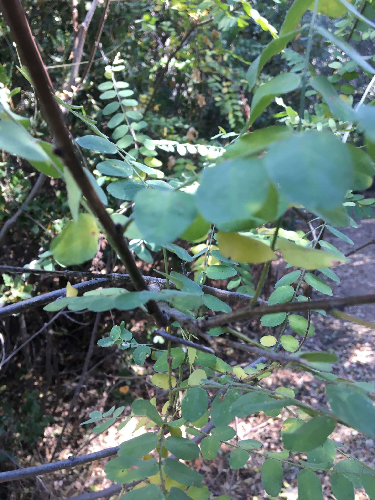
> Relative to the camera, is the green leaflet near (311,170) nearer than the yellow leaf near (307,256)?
yes
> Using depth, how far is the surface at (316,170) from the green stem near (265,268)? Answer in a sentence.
Taking depth into account, the surface at (316,170) and the green stem near (265,268) are 57 millimetres apart.
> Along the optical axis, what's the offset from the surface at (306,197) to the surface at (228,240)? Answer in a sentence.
How much farther the surface at (228,240) is than the surface at (306,197) from the camera: 46 millimetres.
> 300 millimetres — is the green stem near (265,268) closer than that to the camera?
yes
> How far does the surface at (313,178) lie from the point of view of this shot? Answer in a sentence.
The camera is separated from the surface at (313,178) by 114 millimetres.
